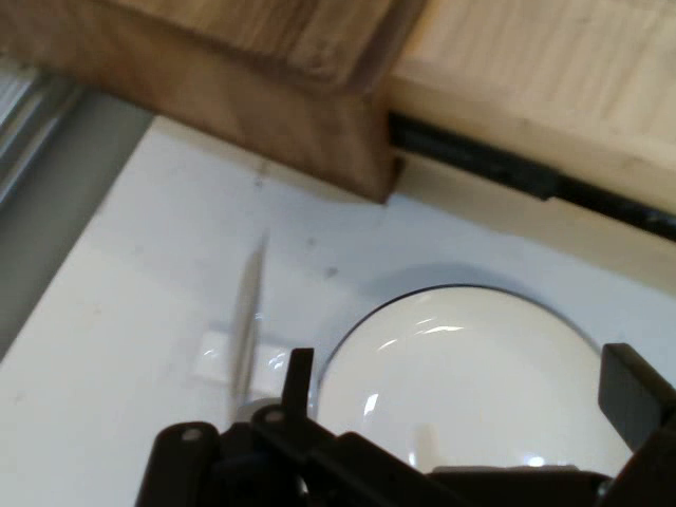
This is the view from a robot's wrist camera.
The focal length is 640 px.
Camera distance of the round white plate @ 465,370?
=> Around 39.3 cm
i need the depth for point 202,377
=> Around 41.2 cm
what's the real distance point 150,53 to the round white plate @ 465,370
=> Around 27.5 cm
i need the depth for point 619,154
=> Around 31.9 cm
